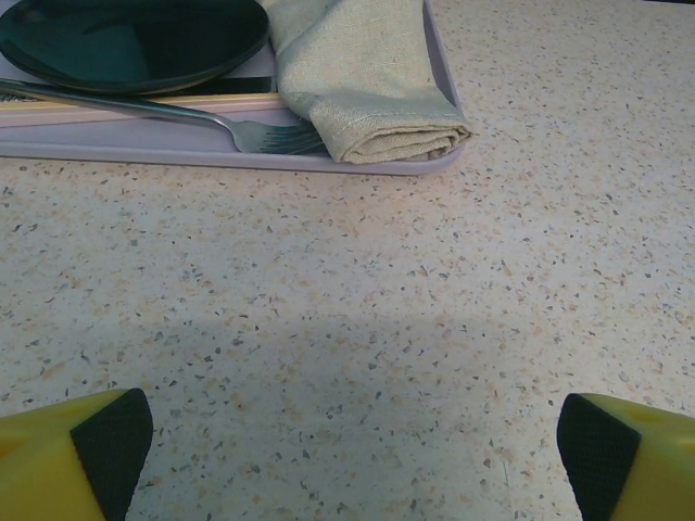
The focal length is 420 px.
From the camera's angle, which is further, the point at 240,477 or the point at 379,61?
the point at 379,61

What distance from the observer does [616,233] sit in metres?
0.22

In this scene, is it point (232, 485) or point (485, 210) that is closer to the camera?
point (232, 485)

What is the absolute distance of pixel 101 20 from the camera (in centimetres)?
26.2

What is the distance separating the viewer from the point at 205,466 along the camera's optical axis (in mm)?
139

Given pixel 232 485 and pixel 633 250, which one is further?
pixel 633 250

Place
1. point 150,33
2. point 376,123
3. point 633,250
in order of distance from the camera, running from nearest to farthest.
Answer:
point 376,123, point 633,250, point 150,33

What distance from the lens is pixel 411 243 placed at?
0.663 feet

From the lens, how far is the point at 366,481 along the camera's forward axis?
0.462 ft

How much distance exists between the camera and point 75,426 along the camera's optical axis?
74 millimetres

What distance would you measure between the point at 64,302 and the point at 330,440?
119 mm

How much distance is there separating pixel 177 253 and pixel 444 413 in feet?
0.43

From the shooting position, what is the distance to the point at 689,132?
27.9 cm

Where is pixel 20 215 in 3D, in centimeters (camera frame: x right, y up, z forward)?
(-15.0, 2.0, 19.1)

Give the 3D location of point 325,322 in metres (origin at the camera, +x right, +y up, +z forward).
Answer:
(-0.009, -0.026, 0.174)

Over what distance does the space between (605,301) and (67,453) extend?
0.21m

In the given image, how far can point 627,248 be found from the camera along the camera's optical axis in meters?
0.21

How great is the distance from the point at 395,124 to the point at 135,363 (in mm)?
147

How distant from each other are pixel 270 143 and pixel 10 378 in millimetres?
147

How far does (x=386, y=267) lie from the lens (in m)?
0.19

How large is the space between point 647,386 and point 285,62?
0.23 meters

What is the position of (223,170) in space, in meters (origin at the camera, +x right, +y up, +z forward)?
(-0.064, 0.046, 0.219)

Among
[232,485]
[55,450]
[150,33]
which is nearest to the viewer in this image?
[55,450]
